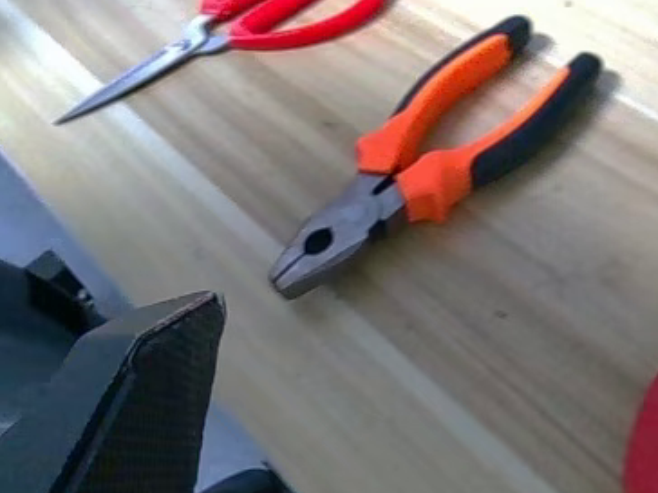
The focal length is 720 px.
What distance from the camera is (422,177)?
10.06 inches

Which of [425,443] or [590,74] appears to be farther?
[590,74]

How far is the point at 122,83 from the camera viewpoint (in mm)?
344

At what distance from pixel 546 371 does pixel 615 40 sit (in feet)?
0.530

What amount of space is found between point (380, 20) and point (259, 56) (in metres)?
0.060

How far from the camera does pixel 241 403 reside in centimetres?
23.7

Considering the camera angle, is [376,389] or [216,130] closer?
[376,389]

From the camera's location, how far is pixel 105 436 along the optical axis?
6.7cm

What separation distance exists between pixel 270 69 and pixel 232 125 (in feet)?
0.121

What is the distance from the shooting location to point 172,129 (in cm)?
32.3

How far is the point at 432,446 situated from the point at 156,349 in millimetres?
152

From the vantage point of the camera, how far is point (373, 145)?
0.897ft

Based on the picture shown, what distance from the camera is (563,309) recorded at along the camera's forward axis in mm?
232

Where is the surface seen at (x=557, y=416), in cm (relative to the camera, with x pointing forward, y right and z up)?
(21.2, 7.0, -5.2)

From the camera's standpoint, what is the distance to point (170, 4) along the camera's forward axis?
0.376 meters

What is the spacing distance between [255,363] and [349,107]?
124 millimetres

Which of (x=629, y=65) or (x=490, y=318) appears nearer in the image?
(x=490, y=318)

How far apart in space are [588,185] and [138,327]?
21.4cm

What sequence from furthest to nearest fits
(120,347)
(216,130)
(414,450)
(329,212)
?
(216,130), (329,212), (414,450), (120,347)

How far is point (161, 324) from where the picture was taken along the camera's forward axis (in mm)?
85

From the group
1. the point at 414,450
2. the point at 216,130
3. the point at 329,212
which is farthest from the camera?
the point at 216,130

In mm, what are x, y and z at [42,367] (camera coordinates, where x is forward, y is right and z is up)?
(423, -163, -70)

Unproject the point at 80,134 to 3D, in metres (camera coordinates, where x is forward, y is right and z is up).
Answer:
(0.331, -0.110, 0.050)
